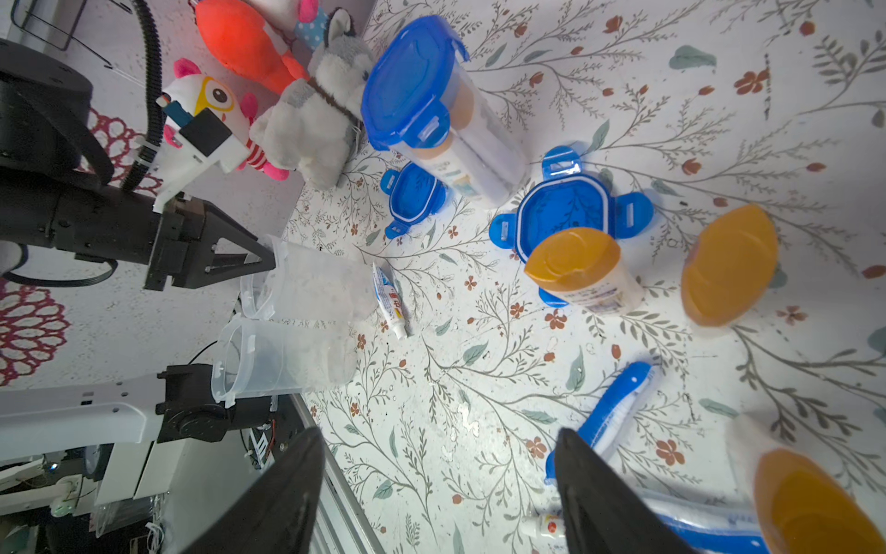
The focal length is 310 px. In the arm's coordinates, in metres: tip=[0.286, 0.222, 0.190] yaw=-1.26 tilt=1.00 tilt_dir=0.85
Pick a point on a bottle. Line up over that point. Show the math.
Bottle: at (577, 266)
Going straight down, the gripper lands at: (589, 415)
Error right in the image ≈ 0.032 m (as if seen from straight overhead; perspective puts the point's pixel left of the landing spot)
Error up in the image ≈ 0.065 m
Image right, in the arm's axes = (cos(yaw), sin(yaw)) = (cos(-1.26), sin(-1.26)) = (0.306, -0.952)
Image up, in the arm's axes = (-sin(yaw), cos(yaw)) = (0.952, 0.306)
Move = error right × image right + error up × image up = 0.032 × (0.306, -0.952) + 0.065 × (0.952, 0.306) = (0.072, -0.011) m
Goal = tip + move = (0.286, 0.222) + (0.072, -0.011) = (0.358, 0.211) m
Length of the move = √(0.072² + (-0.011)²) = 0.073 m
Lined up already (within 0.02 m)? 0.073 ≥ 0.02, so no
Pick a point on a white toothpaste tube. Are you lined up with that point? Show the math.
White toothpaste tube: at (386, 293)
Going straight down, the gripper lands at: (589, 415)
Error right in the image ≈ -0.217 m
Error up in the image ≈ 0.119 m
Image right, in the arm's axes = (cos(yaw), sin(yaw)) = (cos(-1.26), sin(-1.26)) = (0.306, -0.952)
Image up, in the arm's axes = (-sin(yaw), cos(yaw)) = (0.952, 0.306)
Move = error right × image right + error up × image up = -0.217 × (0.306, -0.952) + 0.119 × (0.952, 0.306) = (0.047, 0.243) m
Goal = tip + move = (0.286, 0.222) + (0.047, 0.243) = (0.333, 0.465) m
Length of the move = √(0.047² + 0.243²) = 0.248 m
Lined up (within 0.02 m)? 0.248 ≥ 0.02, so no
